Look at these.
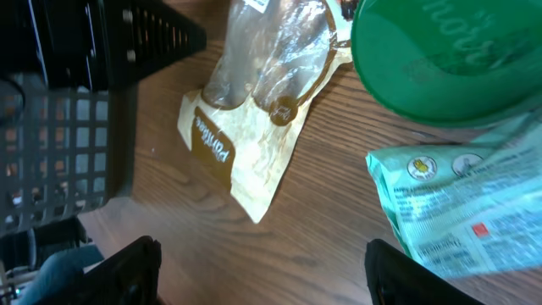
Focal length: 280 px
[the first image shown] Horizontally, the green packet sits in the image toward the right.
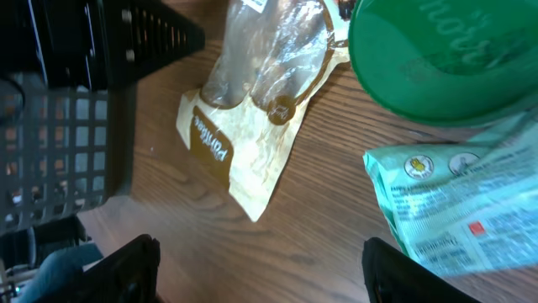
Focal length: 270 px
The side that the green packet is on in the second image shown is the right.
